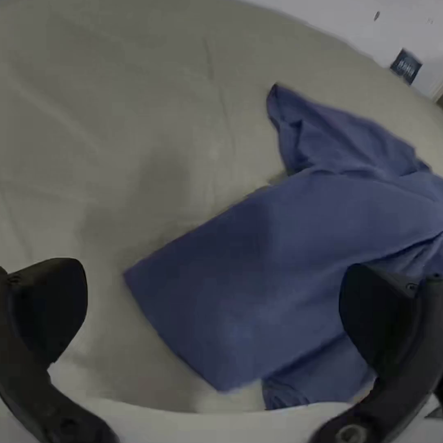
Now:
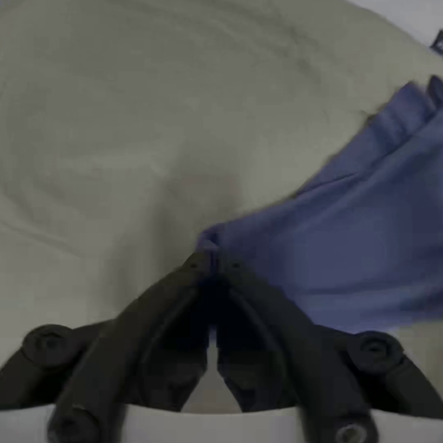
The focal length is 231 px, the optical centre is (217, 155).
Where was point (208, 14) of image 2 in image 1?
[124, 79]
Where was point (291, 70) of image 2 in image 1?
[207, 172]
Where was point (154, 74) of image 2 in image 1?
[51, 198]
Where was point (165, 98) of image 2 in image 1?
[61, 236]
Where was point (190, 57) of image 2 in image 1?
[89, 167]
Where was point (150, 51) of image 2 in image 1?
[48, 156]
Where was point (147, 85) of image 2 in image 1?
[44, 216]
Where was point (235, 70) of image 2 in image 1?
[137, 186]
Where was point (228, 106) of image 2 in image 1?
[124, 245]
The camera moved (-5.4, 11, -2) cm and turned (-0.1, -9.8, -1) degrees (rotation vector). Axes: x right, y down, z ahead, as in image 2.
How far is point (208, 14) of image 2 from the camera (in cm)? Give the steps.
In image 1: (124, 79)
Lens distortion: too large to triangulate
Depth by eye: about 29.9 cm
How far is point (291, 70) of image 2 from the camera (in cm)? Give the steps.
In image 1: (207, 172)
Lens distortion: too large to triangulate
Depth by eye: about 23.7 cm
